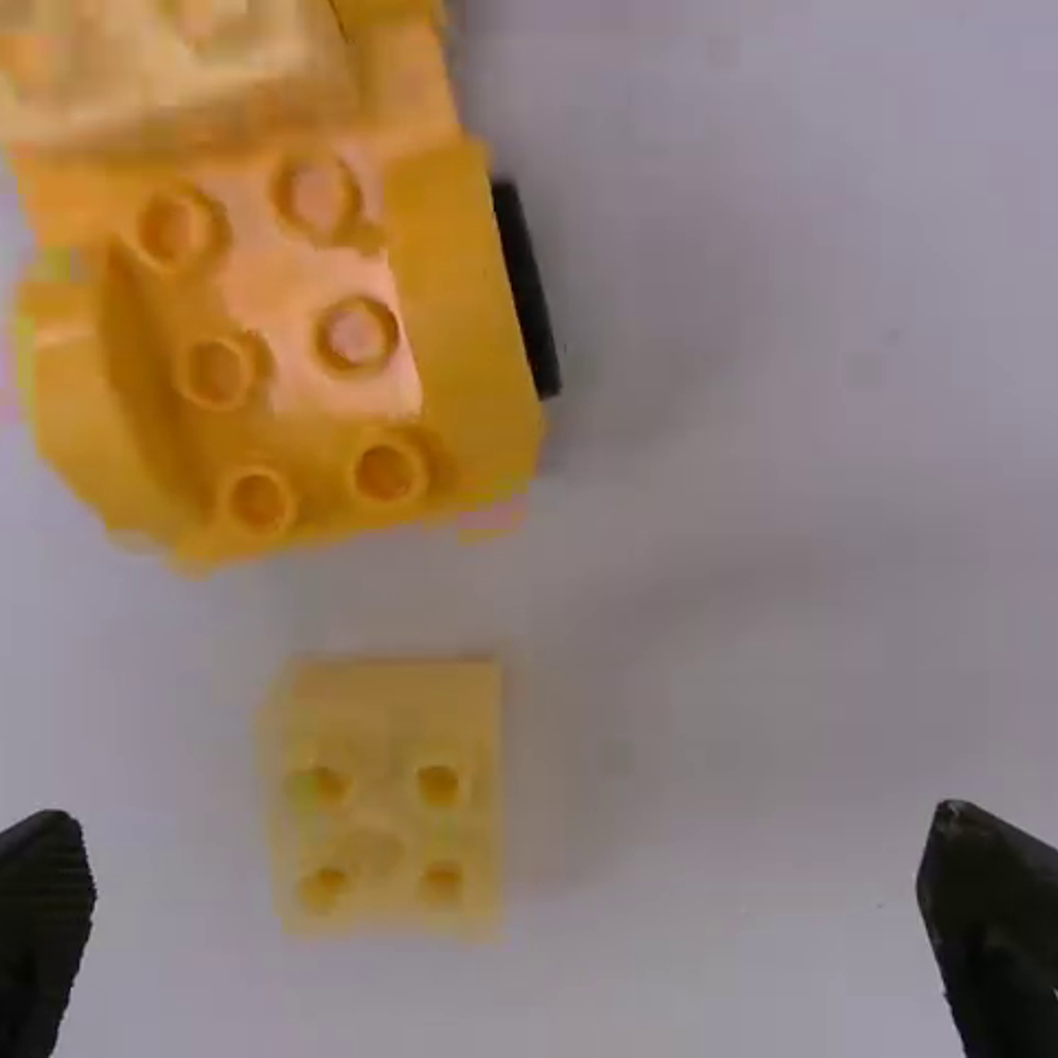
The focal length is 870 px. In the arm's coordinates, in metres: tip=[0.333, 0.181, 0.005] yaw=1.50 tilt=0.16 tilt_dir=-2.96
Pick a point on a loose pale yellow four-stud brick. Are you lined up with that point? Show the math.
Loose pale yellow four-stud brick: at (386, 796)
Spot straight below the gripper: (510, 728)
Error right in the image ≈ -0.017 m
Error up in the image ≈ -0.008 m
Image right, in the arm's axes = (cos(yaw), sin(yaw)) = (cos(1.50), sin(1.50)) = (0.071, 0.997)
Image up, in the arm's axes = (-sin(yaw), cos(yaw)) = (-0.997, 0.071)
Move = error right * image right + error up * image up = -0.017 * (0.071, 0.997) + (-0.008) * (-0.997, 0.071) = (0.007, -0.018) m
New position = tip + move = (0.333, 0.181) + (0.007, -0.018) = (0.340, 0.163) m
Length of the move = sqrt(0.007^2 + (-0.018)^2) = 0.019 m
Lined up (within 0.02 m)? 0.019 < 0.02, so yes
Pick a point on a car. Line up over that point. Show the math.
Car: at (285, 375)
Spot straight below the gripper: (510, 728)
Error right in the image ≈ -0.026 m
Error up in the image ≈ 0.050 m
Image right, in the arm's axes = (cos(yaw), sin(yaw)) = (cos(1.50), sin(1.50)) = (0.071, 0.997)
Image up, in the arm's axes = (-sin(yaw), cos(yaw)) = (-0.997, 0.071)
Move = error right * image right + error up * image up = -0.026 * (0.071, 0.997) + 0.050 * (-0.997, 0.071) = (-0.052, -0.022) m
New position = tip + move = (0.333, 0.181) + (-0.052, -0.022) = (0.281, 0.159) m
Length of the move = sqrt((-0.052)^2 + (-0.022)^2) = 0.056 m
Lined up before moving (within 0.02 m)? 0.056 >= 0.02, so no
